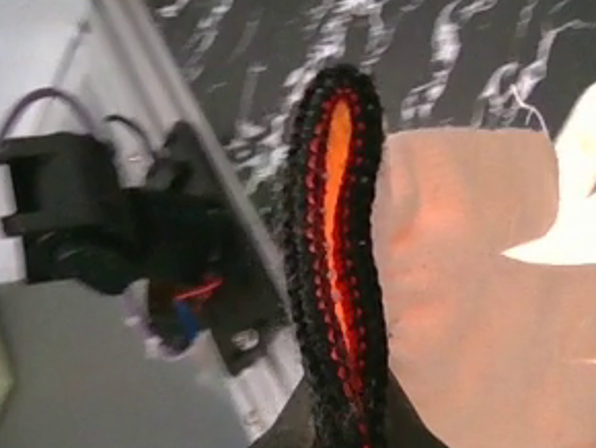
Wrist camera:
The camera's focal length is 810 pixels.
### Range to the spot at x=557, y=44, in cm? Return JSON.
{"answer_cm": 38.7}

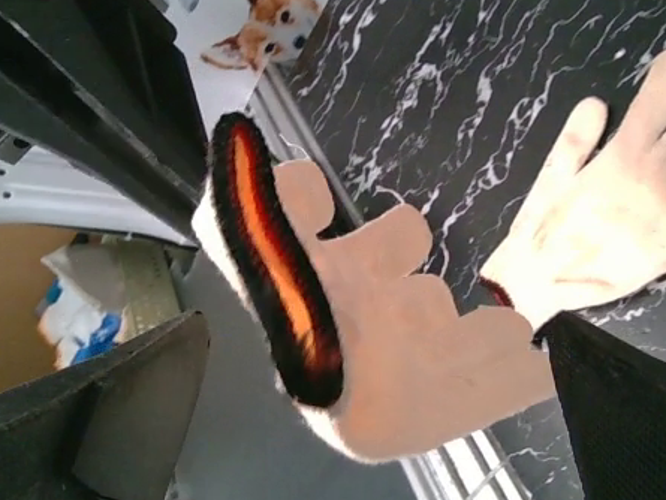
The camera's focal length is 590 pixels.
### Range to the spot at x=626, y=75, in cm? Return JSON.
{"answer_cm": 38.0}

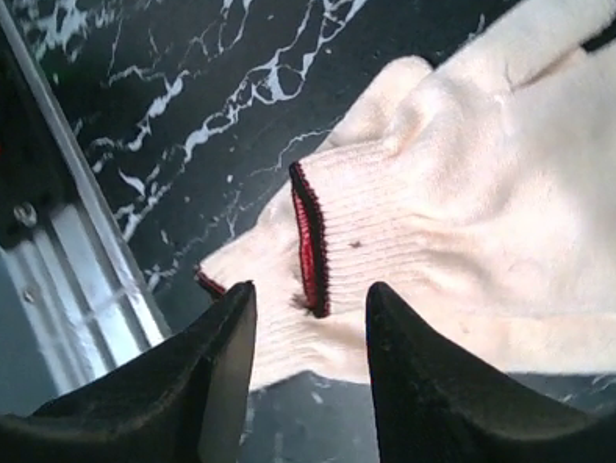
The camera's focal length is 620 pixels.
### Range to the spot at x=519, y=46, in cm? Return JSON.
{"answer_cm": 24.5}

